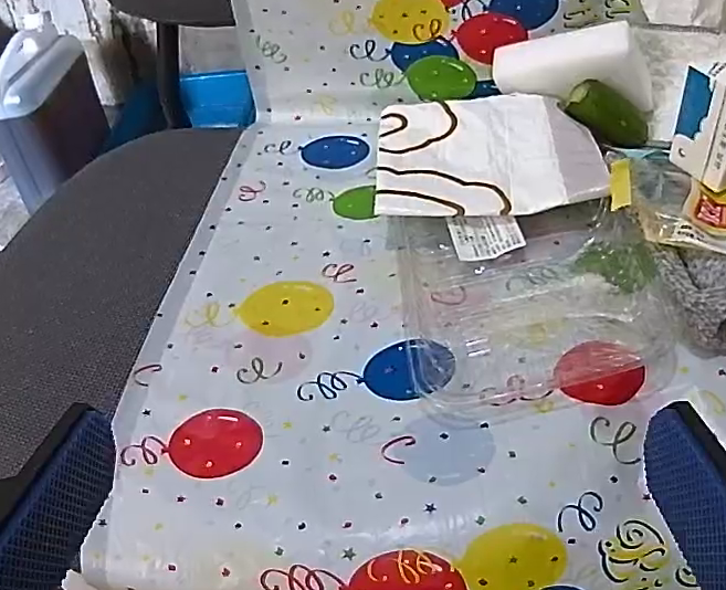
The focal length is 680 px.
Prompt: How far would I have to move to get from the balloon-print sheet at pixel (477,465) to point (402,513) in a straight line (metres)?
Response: 0.04 meters

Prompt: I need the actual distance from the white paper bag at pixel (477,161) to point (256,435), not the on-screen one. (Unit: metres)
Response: 0.21 meters

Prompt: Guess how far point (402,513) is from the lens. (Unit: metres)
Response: 0.29 meters

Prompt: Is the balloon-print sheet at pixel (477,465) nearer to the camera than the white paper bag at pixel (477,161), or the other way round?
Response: the balloon-print sheet

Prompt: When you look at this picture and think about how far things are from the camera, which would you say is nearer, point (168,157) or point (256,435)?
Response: point (256,435)

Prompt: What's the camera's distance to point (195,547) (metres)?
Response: 0.29 meters

